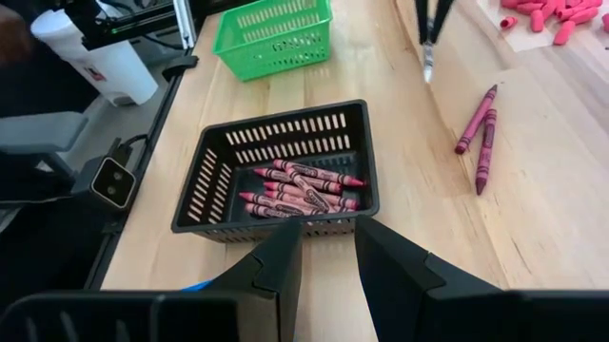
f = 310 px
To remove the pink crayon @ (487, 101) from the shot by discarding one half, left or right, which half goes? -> right
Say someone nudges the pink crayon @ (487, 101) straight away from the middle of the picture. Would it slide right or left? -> right
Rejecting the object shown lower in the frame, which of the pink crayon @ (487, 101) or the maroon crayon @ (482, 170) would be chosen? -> the pink crayon
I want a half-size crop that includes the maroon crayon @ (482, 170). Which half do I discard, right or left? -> left
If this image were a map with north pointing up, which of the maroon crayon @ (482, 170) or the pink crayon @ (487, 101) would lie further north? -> the pink crayon
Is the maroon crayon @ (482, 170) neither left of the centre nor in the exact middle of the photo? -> yes
